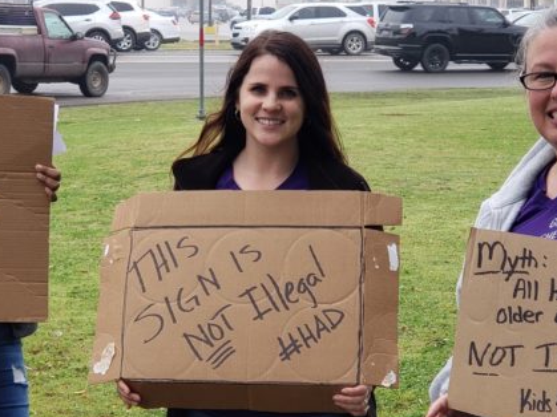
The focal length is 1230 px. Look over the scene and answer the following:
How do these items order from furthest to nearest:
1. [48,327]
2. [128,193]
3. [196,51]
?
1. [196,51]
2. [128,193]
3. [48,327]

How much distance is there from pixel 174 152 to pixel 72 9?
2499 centimetres

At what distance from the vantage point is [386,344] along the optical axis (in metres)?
2.59

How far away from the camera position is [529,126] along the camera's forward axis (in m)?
14.2

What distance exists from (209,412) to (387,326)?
1.57 feet

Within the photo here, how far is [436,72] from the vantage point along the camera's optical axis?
27032 mm

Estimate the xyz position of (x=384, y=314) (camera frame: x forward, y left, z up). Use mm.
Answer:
(2609, -225, -224)

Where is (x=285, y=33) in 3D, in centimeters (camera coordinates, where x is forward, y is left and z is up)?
(297, -2, 42)

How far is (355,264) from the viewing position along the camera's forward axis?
262 centimetres

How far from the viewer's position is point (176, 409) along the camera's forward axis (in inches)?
111

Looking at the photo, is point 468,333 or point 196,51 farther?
point 196,51

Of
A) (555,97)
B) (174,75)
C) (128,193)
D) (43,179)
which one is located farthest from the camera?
(174,75)

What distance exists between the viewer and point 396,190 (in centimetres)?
1044

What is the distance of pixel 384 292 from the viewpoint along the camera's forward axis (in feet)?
8.60

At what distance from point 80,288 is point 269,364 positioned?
525cm

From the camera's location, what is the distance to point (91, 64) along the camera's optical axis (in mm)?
20340

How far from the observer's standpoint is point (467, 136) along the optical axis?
13.5m

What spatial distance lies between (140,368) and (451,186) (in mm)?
8280

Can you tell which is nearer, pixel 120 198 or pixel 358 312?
pixel 358 312

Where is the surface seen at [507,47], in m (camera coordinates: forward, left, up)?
(27.04, -4.93, 3.48)

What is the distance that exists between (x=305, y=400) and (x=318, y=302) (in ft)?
0.70

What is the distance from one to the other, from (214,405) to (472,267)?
65 cm

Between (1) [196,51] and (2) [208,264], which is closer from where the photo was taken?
(2) [208,264]
